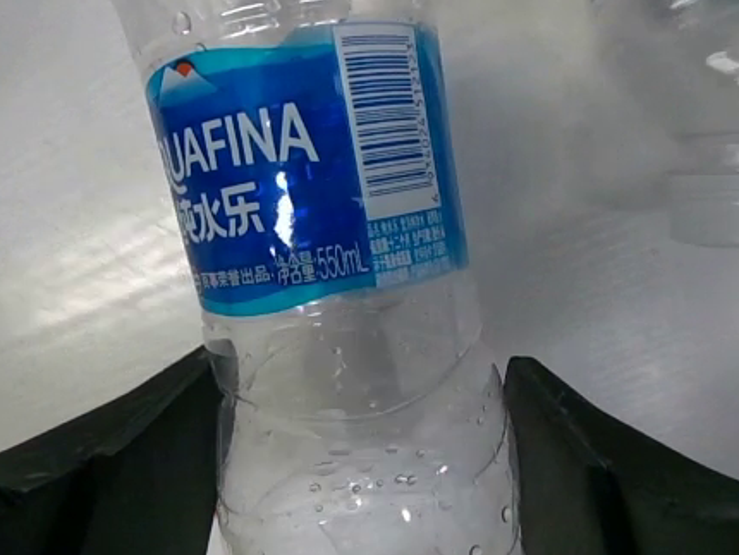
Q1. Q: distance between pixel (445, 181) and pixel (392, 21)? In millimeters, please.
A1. approx 27 mm

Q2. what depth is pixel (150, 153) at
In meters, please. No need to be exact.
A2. Approximately 0.21 m.

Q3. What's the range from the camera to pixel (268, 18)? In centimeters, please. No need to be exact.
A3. About 10 cm from the camera.

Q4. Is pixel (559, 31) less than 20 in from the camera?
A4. Yep.

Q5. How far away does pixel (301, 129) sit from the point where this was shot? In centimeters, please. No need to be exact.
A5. Estimated at 10 cm.

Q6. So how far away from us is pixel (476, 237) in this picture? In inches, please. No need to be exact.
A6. About 8 in.

